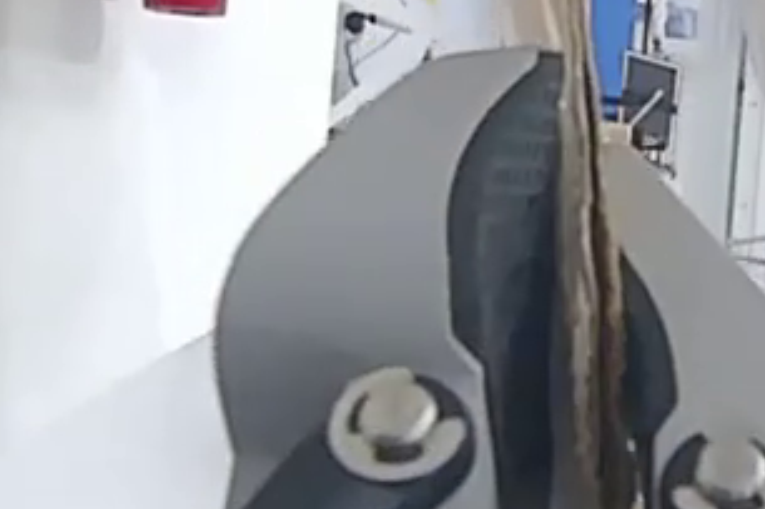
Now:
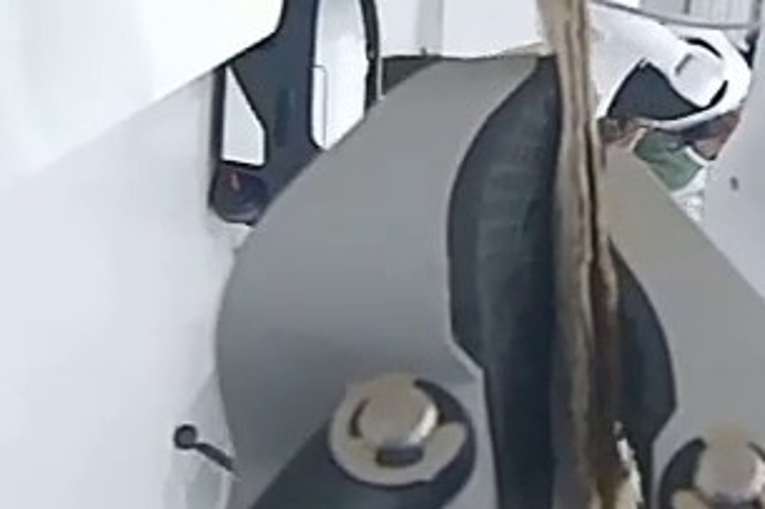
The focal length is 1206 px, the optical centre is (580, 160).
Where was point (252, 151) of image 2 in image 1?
hidden
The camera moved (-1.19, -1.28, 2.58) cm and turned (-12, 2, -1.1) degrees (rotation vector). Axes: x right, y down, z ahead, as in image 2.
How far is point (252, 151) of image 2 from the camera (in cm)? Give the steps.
Match in image 1: hidden, so can't triangulate
Depth ≈ 296.9 cm
